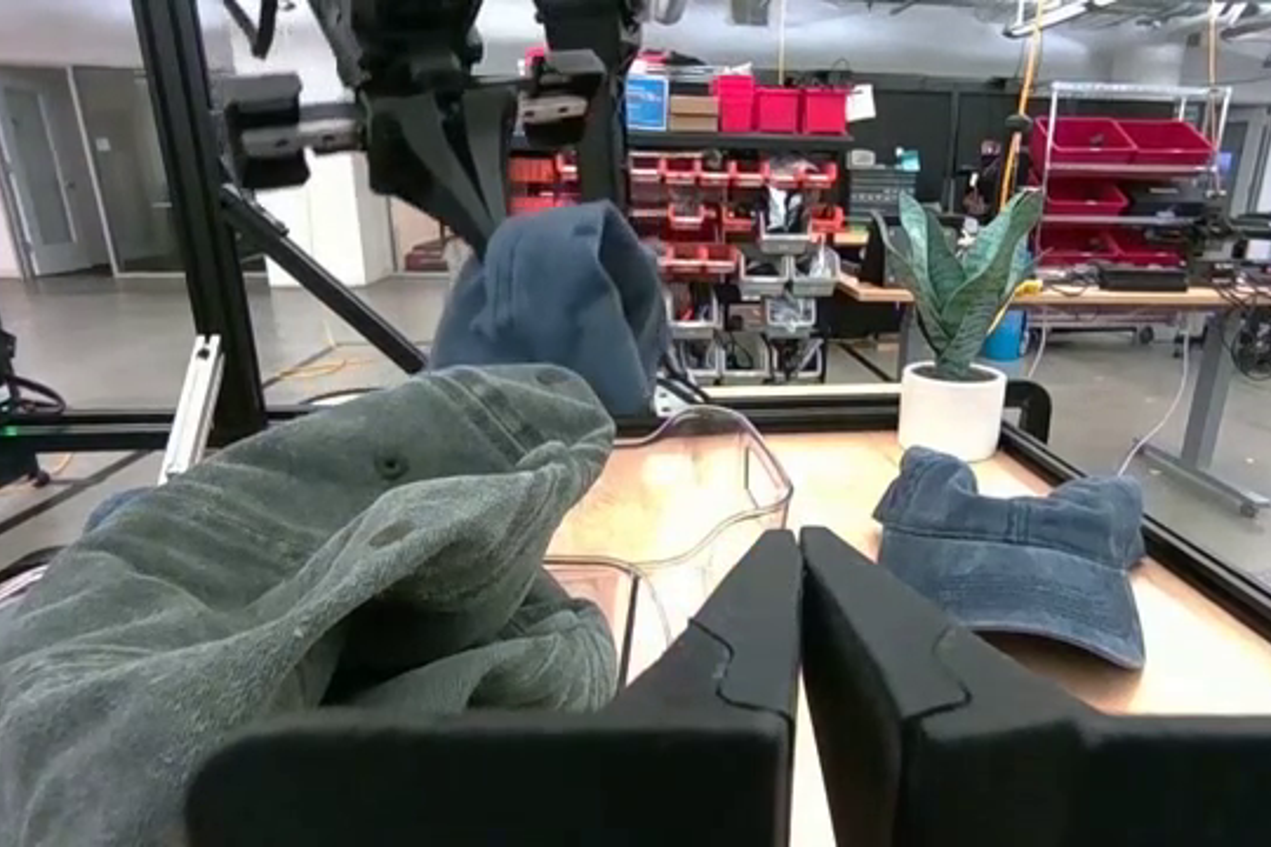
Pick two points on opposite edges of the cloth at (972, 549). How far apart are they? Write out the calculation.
True span ≈ 14.7 cm
Opposite edges: (884, 536), (1128, 573)
Span in the image = sqrt((1128 - 884)^2 + (573 - 536)^2) = 247 px
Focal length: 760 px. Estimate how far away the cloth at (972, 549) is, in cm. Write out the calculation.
Depth = focal length * true span / span in the image = 760 * 14.7 / 247 = 45.2 cm
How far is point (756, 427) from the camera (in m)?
0.79
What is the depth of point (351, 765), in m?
0.04
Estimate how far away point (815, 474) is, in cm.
67.4
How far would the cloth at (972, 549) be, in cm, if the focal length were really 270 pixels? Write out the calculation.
Depth = focal length * true span / span in the image = 270 * 14.7 / 247 = 16.1 cm
